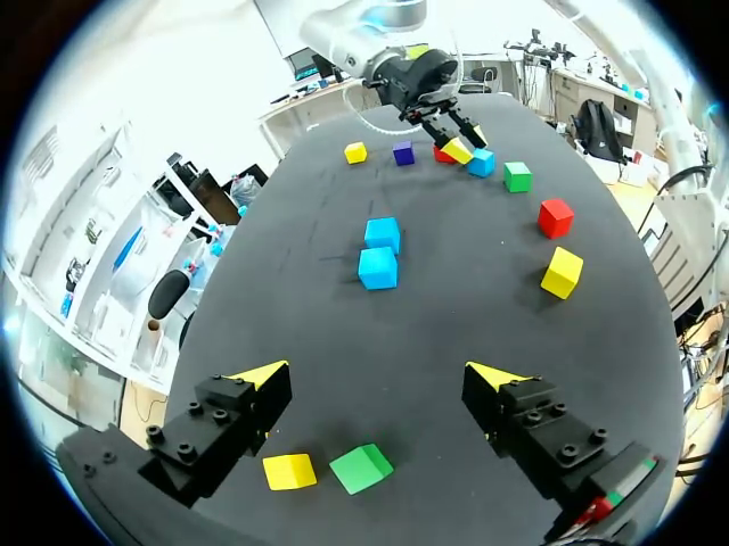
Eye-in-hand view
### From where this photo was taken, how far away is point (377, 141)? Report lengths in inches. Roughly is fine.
18 inches

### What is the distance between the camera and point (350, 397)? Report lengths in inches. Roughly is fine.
7 inches

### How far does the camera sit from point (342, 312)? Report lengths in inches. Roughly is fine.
9 inches

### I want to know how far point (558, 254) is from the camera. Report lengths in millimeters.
167 millimeters

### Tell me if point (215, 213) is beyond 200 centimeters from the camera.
Nope

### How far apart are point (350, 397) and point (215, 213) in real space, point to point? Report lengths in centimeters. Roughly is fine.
187 centimeters

